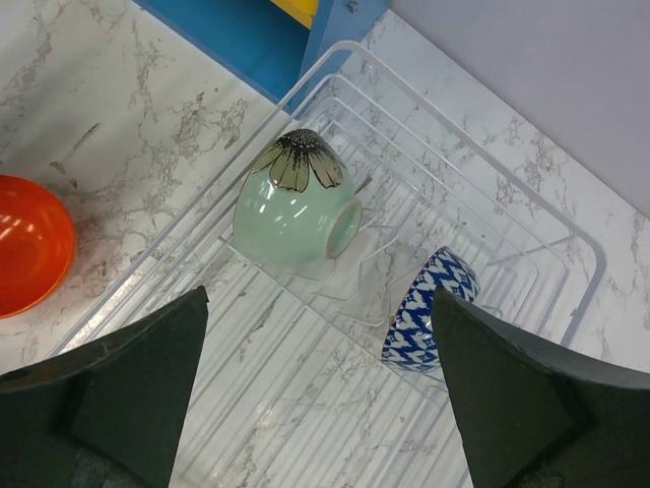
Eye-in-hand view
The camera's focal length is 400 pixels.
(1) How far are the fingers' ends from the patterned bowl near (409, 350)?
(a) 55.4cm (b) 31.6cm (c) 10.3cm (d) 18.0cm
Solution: d
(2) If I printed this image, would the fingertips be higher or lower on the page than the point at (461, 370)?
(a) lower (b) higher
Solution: b
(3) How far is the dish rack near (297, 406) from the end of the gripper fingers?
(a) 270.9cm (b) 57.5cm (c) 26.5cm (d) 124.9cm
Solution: c
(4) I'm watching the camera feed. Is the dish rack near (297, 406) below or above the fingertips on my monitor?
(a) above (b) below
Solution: b
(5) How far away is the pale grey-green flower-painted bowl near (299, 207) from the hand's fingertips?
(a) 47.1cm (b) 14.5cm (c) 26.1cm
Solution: b
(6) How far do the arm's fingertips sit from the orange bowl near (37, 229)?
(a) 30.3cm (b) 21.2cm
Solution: a
